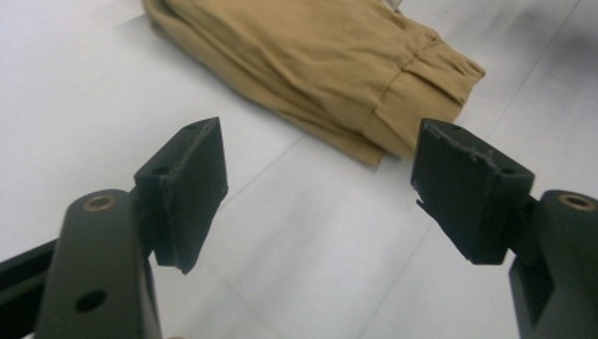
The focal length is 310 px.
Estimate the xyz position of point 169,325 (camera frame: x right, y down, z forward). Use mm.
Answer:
(-57, 68, 136)

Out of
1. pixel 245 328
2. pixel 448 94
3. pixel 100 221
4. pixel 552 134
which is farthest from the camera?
pixel 552 134

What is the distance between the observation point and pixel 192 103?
0.652 feet

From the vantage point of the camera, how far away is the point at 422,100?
171 mm

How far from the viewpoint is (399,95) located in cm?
17.1

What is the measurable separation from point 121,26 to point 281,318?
22.4cm

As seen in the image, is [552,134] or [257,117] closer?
[257,117]

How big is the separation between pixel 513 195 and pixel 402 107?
10.3 centimetres

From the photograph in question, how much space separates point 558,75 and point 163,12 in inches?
12.88

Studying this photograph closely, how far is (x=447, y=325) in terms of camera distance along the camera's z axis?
15.3 centimetres

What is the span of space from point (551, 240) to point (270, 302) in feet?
0.381

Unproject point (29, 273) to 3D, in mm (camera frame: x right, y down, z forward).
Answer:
(-58, 22, 67)

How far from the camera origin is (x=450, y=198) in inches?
3.58

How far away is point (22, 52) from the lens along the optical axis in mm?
199

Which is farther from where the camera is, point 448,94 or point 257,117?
point 257,117

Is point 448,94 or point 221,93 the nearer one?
point 448,94

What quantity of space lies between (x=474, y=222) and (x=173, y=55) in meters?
0.212

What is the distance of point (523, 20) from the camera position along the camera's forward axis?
31.2 cm

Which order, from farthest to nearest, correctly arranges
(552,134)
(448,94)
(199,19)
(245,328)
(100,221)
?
1. (552,134)
2. (199,19)
3. (448,94)
4. (245,328)
5. (100,221)

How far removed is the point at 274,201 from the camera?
0.173 metres

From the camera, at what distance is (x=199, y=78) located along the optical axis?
0.210 m

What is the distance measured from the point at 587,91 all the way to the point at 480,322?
9.42 inches

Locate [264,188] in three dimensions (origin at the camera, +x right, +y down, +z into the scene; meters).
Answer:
(-0.019, 0.011, 0.176)
